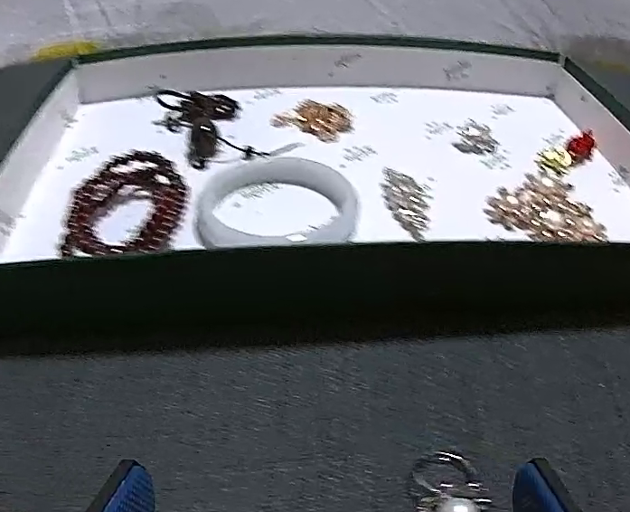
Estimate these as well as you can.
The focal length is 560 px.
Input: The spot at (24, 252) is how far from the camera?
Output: approx. 0.224 m
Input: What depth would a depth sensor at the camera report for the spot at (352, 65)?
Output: approx. 0.344 m
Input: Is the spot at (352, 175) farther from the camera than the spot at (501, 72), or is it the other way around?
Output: the spot at (501, 72)
